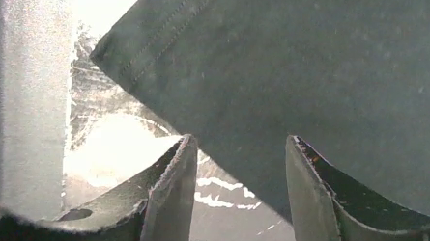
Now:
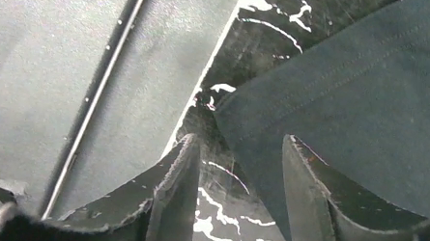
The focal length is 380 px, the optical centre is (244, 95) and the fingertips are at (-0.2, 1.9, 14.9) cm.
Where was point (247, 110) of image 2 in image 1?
[129, 46]
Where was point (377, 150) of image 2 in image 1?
[289, 49]
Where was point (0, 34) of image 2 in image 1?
out of view
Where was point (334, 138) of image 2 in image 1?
[237, 48]
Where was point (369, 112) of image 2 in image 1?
[264, 9]
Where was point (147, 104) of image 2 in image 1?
[38, 73]
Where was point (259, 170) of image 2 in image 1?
[170, 108]
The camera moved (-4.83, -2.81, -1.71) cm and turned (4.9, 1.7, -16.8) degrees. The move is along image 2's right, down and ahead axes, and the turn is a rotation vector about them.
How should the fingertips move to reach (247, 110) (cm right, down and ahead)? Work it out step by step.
In image 1: (129, 46)
Lens distortion: small
Without the rotation = (129, 46) rotated by (-4.9, -1.7, 16.8) degrees = (132, 45)
Shift in x = 132 - 247 = -115 px
Pixels from centre = 132 - 244 = -112 px
Depth = (focal length * move right - pixels from centre * move ahead) / shift = (380 * (-4.83) - (-112) * (-1.71)) / (-115) = (-1835.4 - 191.52) / (-115) = -2026.92 / (-115) = 17.6 cm
Right of the camera = (x - centre x) * depth / focal length = (247 - 244) * 17.6 / 380 = 0.1 cm
Down from the camera = (y - centre y) * depth / focal length = (110 - 95) * 17.6 / 380 = 0.7 cm
From the fingertips = (right, down, depth) - fingertips = (0.1, 0.7, 17.6) - (-0.2, 1.9, 14.9) = (0.3, -1.2, 2.7) cm
Between the fingers? no
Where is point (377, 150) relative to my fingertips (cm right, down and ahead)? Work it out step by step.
In image 1: (289, 49)
Lens distortion: small
Without the rotation = (289, 49) rotated by (-4.9, -1.7, 16.8) degrees = (284, 95)
Shift in x = 284 - 377 = -93 px
Pixels from centre = 284 - 244 = 40 px
Depth = (focal length * move right - pixels from centre * move ahead) / shift = (380 * (-4.83) - 40 * (-1.71)) / (-93) = (-1835.4 - (-68.4)) / (-93) = -1767 / (-93) = 19.0 cm
Right of the camera = (x - centre x) * depth / focal length = (377 - 244) * 19.0 / 380 = 6.7 cm
Down from the camera = (y - centre y) * depth / focal length = (150 - 95) * 19.0 / 380 = 2.8 cm
From the fingertips = (right, down, depth) - fingertips = (6.7, 2.8, 19.0) - (-0.2, 1.9, 14.9) = (6.9, 0.9, 4.1) cm
Between the fingers? no
